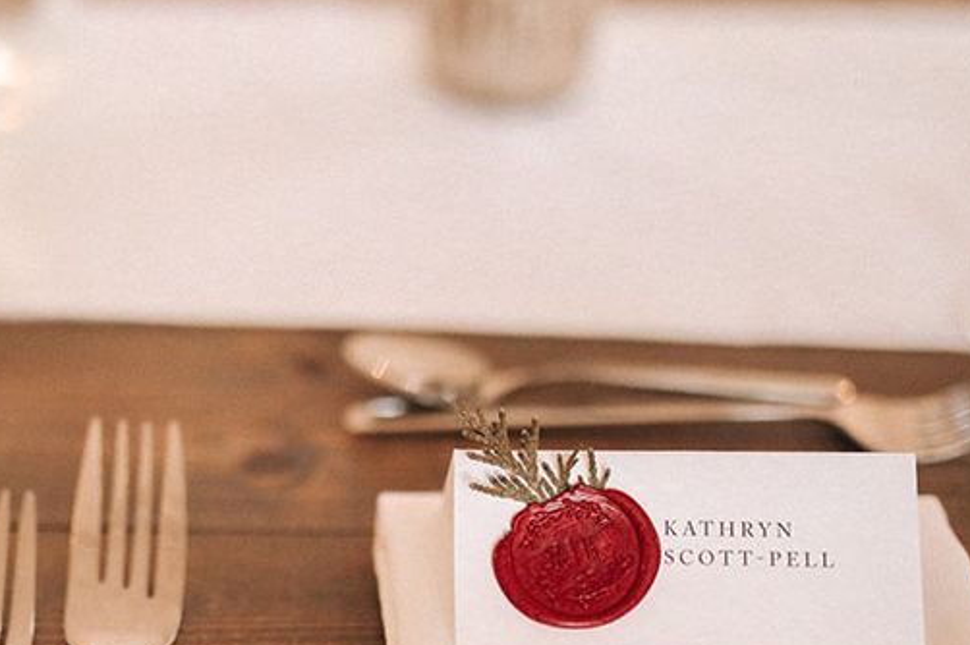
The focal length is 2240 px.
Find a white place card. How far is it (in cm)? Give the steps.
Position in the image: (717, 560)
Endpoints: (455, 568), (918, 553)
Span in the image = √((918 − 455)² + (568 − 553)²) = 463 px
Actual span ≈ 9.8 cm
Distance = focal length × actual span ÷ span in the image = 2240 × 9.8 ÷ 463 = 47.4 cm
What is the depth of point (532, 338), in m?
0.629
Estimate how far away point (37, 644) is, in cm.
49.8
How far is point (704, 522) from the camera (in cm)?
47.2
